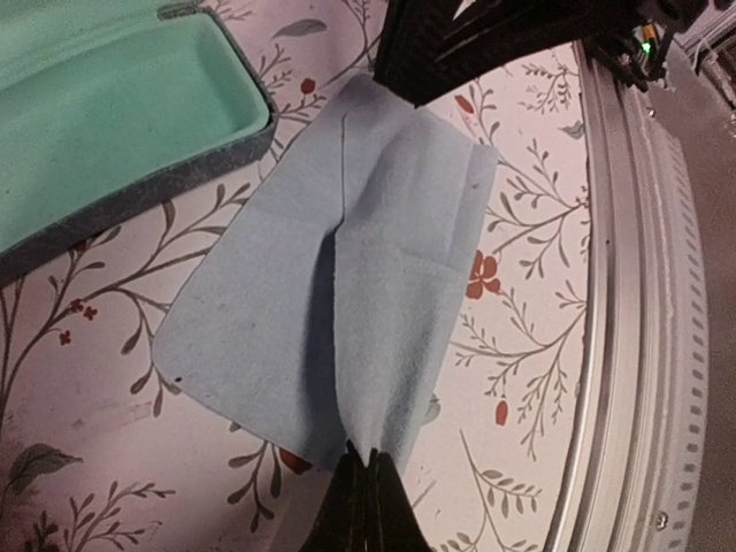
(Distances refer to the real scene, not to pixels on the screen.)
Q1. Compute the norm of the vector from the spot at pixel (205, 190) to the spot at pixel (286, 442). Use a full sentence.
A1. The vector from the spot at pixel (205, 190) to the spot at pixel (286, 442) has a length of 7.7 cm.

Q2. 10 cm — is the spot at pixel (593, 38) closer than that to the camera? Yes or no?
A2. No.

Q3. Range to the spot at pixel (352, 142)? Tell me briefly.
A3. The spot at pixel (352, 142) sits 13.3 cm from the camera.

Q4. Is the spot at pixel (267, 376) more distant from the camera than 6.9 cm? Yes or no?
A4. Yes.

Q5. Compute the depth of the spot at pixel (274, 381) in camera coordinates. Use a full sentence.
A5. Seen from the camera, the spot at pixel (274, 381) lies at a depth of 10.2 cm.

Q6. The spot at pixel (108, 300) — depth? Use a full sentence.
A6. In camera coordinates, the spot at pixel (108, 300) has a depth of 9.3 cm.

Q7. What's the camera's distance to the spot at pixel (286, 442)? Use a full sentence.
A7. Measured from the camera, the spot at pixel (286, 442) is 9.8 cm away.

